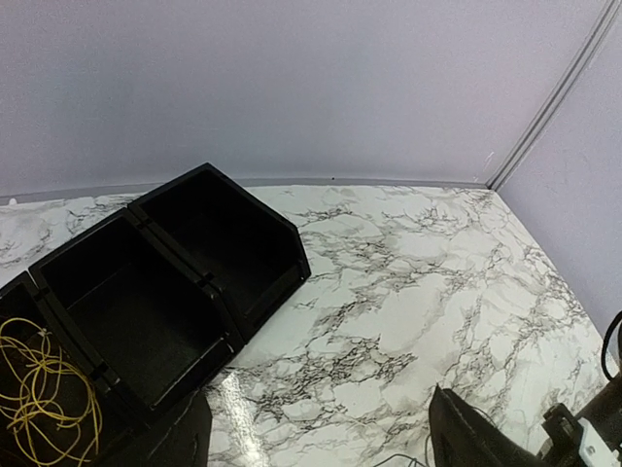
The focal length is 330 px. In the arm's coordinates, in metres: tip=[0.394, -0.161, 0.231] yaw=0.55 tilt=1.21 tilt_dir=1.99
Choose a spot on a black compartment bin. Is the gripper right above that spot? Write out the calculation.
Black compartment bin: pixel (240, 245)
Spot straight below the gripper: (240, 460)
Gap right in the image: about -0.030 m
Gap up in the image: about 0.249 m
Image right, in the arm's axes = (cos(yaw), sin(yaw)) = (cos(0.55), sin(0.55)) = (0.853, 0.523)
Image up, in the arm's axes = (-sin(yaw), cos(yaw)) = (-0.523, 0.853)
Move = gap right * image right + gap up * image up = -0.030 * (0.853, 0.523) + 0.249 * (-0.523, 0.853) = (-0.156, 0.197) m
Goal = tip + move = (0.394, -0.161) + (-0.156, 0.197) = (0.238, 0.036) m
Distance to move = sqrt((-0.156)^2 + 0.197^2) = 0.251 m
Lined up (within 0.02 m)? 0.251 >= 0.02, so no
